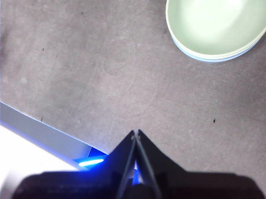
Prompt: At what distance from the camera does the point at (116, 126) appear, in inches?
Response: ~14.3 in

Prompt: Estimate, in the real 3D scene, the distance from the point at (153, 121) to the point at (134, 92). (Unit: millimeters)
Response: ~67 mm

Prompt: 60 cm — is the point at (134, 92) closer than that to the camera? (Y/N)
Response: Y

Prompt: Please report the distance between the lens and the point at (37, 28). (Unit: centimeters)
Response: ~44.5 cm

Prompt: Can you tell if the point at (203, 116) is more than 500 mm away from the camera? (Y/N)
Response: N

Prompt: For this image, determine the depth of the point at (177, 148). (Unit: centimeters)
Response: ~32.7 cm

